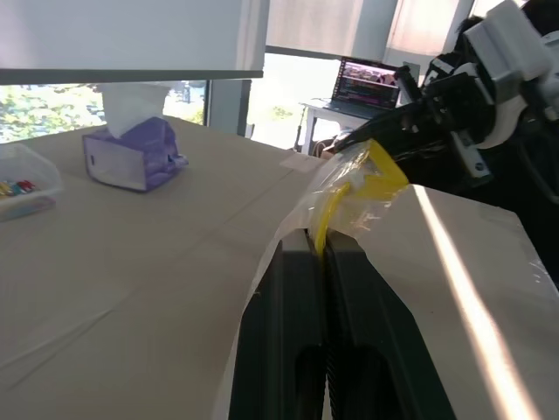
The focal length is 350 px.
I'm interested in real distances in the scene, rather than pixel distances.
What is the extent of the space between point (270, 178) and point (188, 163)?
0.13 metres

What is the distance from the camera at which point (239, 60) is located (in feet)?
4.23

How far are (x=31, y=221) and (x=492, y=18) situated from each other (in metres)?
0.43

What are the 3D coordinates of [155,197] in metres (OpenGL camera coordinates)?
(-0.161, 0.023, -0.449)

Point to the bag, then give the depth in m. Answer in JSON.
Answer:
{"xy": [349, 187], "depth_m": 0.110}

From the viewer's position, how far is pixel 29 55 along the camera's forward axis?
727mm

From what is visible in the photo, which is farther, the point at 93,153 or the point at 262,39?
the point at 262,39

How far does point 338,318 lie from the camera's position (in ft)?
0.21

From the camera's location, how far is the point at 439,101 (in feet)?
0.71

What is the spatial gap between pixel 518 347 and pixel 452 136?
0.20 meters

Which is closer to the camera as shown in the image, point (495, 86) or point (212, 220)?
point (495, 86)

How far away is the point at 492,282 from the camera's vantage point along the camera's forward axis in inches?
14.89

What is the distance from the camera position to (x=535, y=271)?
0.41m

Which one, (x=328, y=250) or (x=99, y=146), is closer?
(x=328, y=250)

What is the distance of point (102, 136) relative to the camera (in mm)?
438

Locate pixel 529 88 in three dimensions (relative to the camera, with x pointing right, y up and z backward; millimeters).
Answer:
(133, 67, -181)

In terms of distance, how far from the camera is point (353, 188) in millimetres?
112
